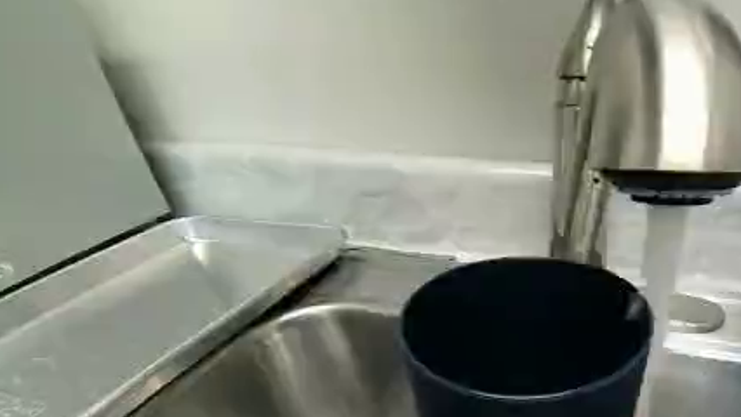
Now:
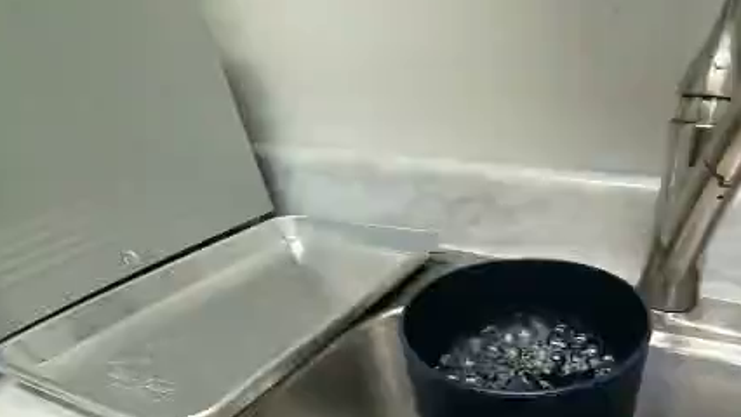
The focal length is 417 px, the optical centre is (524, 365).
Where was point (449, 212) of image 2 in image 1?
[358, 207]
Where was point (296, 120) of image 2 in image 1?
[189, 115]
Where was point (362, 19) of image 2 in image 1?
[246, 6]
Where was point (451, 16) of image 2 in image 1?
[337, 0]
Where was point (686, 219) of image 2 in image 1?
[574, 204]
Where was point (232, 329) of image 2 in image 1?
[112, 341]
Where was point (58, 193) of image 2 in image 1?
out of view
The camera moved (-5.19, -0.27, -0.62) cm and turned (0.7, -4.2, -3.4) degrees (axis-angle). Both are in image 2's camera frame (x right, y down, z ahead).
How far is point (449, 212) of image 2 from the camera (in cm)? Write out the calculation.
In image 1: (358, 207)
Lens distortion: small
With the camera's turn undone = (358, 207) rotated by (-0.7, 4.2, 3.4) degrees = (402, 208)
Disparity in x = 402 − 449 = -47 px
Pixels from centre = 402 − 524 = -122 px
Depth = (focal length × move right − pixels from centre × move ahead) / disparity = (417 × (-5.19) − (-122) × (-0.62)) / (-47) = (-2164.23 − 75.64) / (-47) = -2239.87 / (-47) = 47.7 cm
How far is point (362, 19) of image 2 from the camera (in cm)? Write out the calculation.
In image 1: (246, 6)
Lens distortion: too large to triangulate
Estimated depth ≈ 41.4 cm
